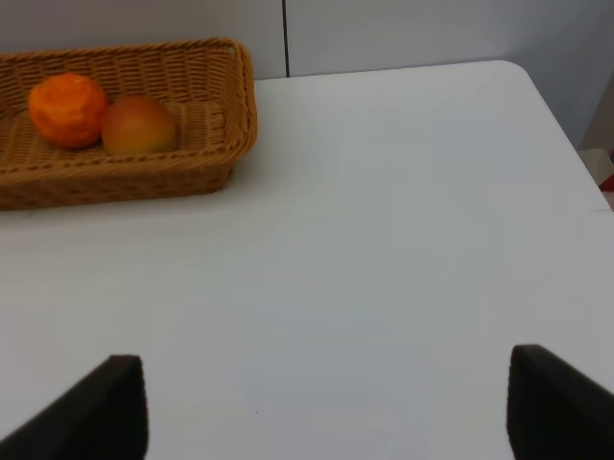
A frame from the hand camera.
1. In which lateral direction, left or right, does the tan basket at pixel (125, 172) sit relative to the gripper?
left
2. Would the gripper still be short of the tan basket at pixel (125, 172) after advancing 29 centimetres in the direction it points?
yes
